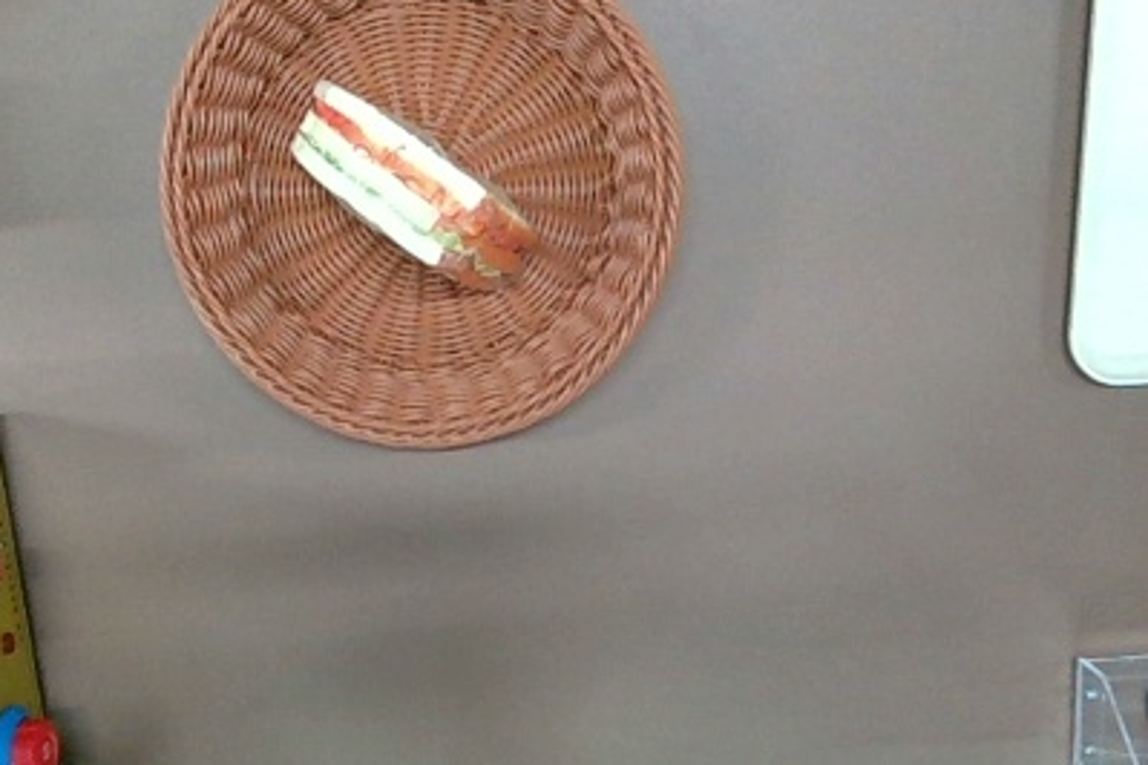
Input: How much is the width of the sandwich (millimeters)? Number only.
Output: 50
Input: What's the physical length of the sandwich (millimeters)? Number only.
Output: 147
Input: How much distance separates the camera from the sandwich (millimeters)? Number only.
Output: 569
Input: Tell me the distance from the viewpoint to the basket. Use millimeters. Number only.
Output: 669
